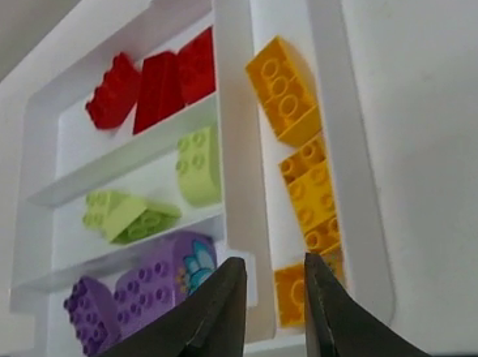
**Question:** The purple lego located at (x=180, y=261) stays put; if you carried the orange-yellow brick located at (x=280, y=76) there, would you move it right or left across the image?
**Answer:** left

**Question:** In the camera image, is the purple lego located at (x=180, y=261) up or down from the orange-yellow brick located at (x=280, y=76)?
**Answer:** down

